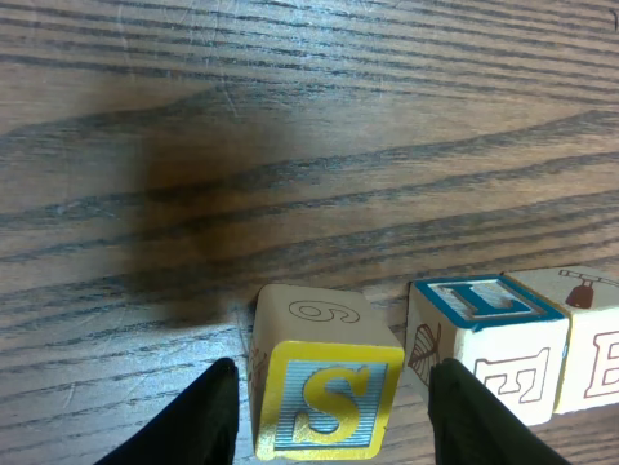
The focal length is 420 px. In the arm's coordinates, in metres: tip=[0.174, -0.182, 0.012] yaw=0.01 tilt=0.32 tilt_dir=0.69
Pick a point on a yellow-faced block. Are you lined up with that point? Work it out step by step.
Yellow-faced block: pixel (328, 354)
Where the gripper would land: (327, 381)
Error right in the image: about -0.002 m
Error up in the image: about 0.010 m
Image right, in the arm's axes = (cos(yaw), sin(yaw)) = (cos(0.01), sin(0.01)) = (1.000, 0.010)
Image up, in the arm's axes = (-sin(yaw), cos(yaw)) = (-0.010, 1.000)
Move = error right * image right + error up * image up = -0.002 * (1.000, 0.010) + 0.010 * (-0.010, 1.000) = (-0.002, 0.010) m
New position = tip + move = (0.174, -0.182) + (-0.002, 0.010) = (0.172, -0.172) m
Length of the move = sqrt((-0.002)^2 + 0.010^2) = 0.010 m
Lined up (within 0.02 m)? 0.010 < 0.02, so yes
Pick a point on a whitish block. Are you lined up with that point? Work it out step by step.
Whitish block: pixel (618, 314)
Where the gripper would land: (327, 381)
Error right in the image: about 0.074 m
Error up in the image: about 0.010 m
Image right, in the arm's axes = (cos(yaw), sin(yaw)) = (cos(0.01), sin(0.01)) = (1.000, 0.010)
Image up, in the arm's axes = (-sin(yaw), cos(yaw)) = (-0.010, 1.000)
Move = error right * image right + error up * image up = 0.074 * (1.000, 0.010) + 0.010 * (-0.010, 1.000) = (0.074, 0.011) m
New position = tip + move = (0.174, -0.182) + (0.074, 0.011) = (0.248, -0.171) m
Length of the move = sqrt(0.074^2 + 0.011^2) = 0.075 m
Lined up (within 0.02 m)? 0.075 >= 0.02, so no
